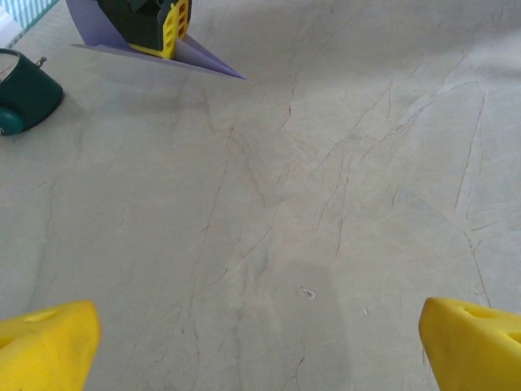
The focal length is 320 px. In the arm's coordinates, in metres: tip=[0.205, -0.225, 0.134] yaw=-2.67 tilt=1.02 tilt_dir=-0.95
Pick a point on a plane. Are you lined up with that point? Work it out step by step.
Plane: at (203, 59)
Where the gripper would land if lowered vertically: (306, 354)
Offset right in the picture ≈ -0.069 m
Offset up in the picture ≈ 0.250 m
Picture right, in the arm's axes = (cos(yaw), sin(yaw)) = (cos(-2.67), sin(-2.67)) = (-0.891, -0.454)
Picture up, in the arm's axes = (-sin(yaw), cos(yaw)) = (0.454, -0.891)
Move = offset right × picture right + offset up × picture up = -0.069 × (-0.891, -0.454) + 0.250 × (0.454, -0.891) = (0.175, -0.191) m
Goal = tip + move = (0.205, -0.225) + (0.175, -0.191) = (0.380, -0.416) m
Length of the move = √(0.175² + (-0.191)²) = 0.259 m
Lined up (within 0.02 m)? 0.259 ≥ 0.02, so no
